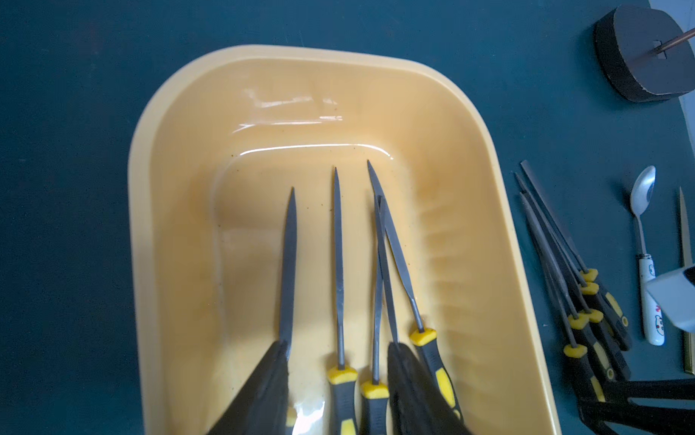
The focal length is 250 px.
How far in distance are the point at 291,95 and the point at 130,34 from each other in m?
0.11

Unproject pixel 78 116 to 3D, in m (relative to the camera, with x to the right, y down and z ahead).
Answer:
(-0.141, -0.050, 0.129)

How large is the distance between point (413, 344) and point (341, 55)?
6.55 inches

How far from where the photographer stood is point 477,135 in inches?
5.42

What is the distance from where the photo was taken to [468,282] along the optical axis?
153 mm

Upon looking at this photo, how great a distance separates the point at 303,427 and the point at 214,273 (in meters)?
0.09

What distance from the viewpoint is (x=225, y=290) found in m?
0.14

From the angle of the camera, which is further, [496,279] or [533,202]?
[533,202]

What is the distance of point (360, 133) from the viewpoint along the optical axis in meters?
0.17

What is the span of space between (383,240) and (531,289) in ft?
0.49

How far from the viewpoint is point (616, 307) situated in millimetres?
236

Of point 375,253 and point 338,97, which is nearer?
point 338,97

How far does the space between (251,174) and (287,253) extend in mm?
50

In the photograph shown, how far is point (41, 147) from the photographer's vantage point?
12.2 centimetres

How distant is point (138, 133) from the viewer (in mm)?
82

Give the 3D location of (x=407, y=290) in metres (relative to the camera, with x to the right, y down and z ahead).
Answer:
(0.041, 0.046, 0.175)

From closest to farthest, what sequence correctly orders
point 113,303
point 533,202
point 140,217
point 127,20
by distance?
1. point 140,217
2. point 113,303
3. point 127,20
4. point 533,202

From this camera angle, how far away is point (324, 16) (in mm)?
193

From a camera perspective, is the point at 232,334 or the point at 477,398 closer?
the point at 232,334

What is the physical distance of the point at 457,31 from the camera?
0.24 m

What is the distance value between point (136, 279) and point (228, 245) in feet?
0.21

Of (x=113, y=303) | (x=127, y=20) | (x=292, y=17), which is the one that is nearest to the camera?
(x=113, y=303)

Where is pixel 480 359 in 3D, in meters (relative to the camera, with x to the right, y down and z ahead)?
(0.079, 0.078, 0.153)
